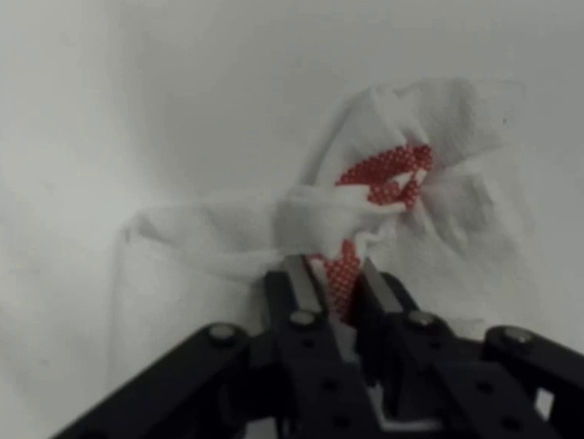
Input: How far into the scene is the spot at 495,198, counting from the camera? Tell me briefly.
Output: Somewhere near 180 mm.
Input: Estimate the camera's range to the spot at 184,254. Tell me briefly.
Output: 179 mm or so.
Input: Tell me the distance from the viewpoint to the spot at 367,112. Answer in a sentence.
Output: It's about 173 mm away.
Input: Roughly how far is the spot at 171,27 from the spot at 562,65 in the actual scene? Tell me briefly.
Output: approx 120 mm
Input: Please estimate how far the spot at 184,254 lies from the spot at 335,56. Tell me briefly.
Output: Around 79 mm, point to point.
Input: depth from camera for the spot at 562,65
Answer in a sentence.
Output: The spot at 562,65 sits about 181 mm away.
